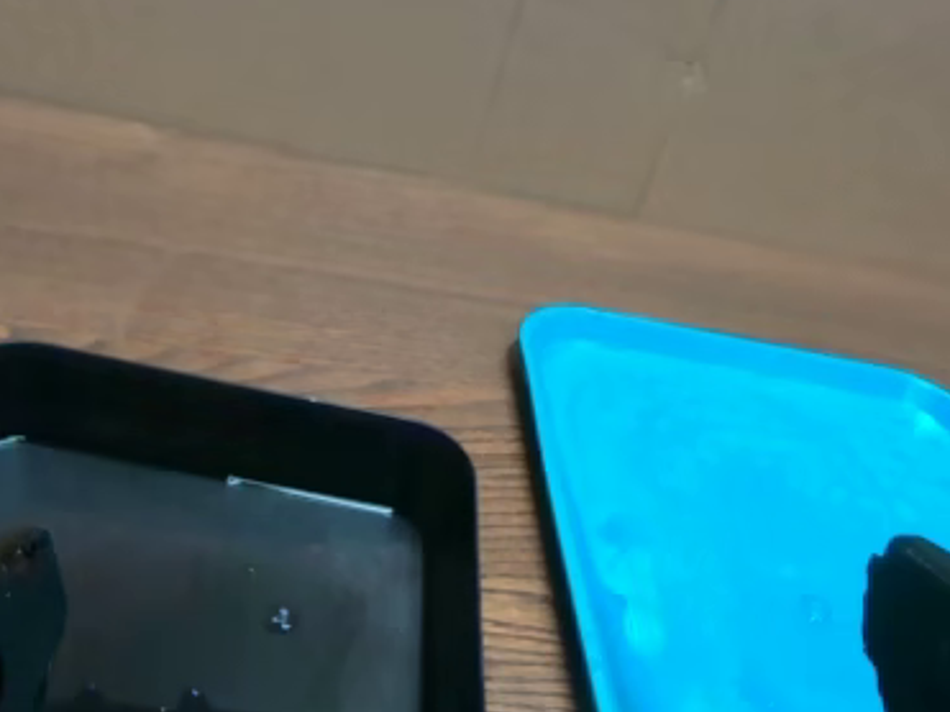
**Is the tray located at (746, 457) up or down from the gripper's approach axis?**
Down.

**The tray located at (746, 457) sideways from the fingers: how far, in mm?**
Right 145 mm.

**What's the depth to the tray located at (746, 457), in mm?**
431 mm.

